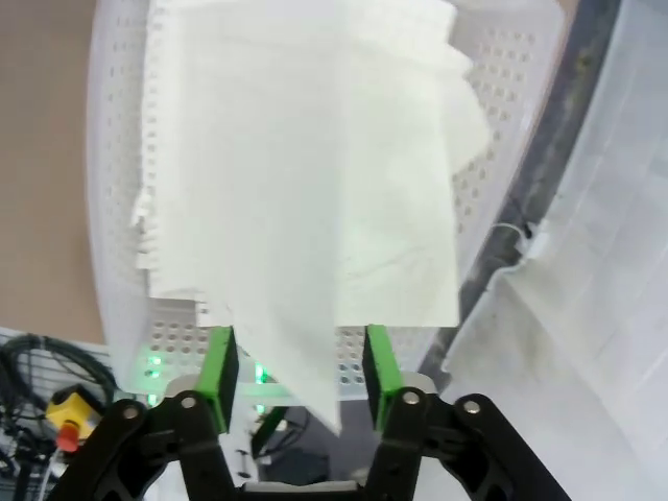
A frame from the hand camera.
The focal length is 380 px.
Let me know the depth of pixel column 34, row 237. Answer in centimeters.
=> From where the picture was taken, pixel column 34, row 237 is about 22.4 cm away.
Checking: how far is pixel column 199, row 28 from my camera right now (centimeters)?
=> From the viewpoint of this photo, pixel column 199, row 28 is 15.5 cm away.
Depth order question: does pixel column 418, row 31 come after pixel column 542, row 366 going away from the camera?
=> no
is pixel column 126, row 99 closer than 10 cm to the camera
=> no
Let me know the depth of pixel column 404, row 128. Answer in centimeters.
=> From the lens, pixel column 404, row 128 is about 22.1 cm away.
